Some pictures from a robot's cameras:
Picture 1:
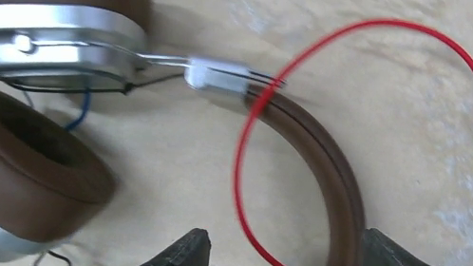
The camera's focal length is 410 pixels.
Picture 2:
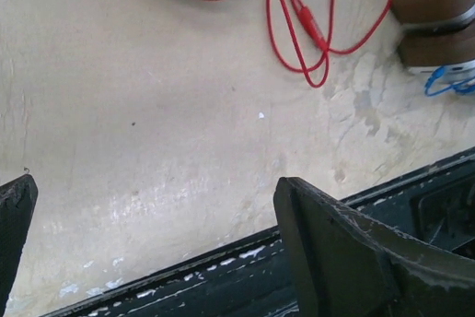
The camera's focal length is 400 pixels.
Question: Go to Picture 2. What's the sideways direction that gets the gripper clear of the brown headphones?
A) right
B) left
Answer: B)

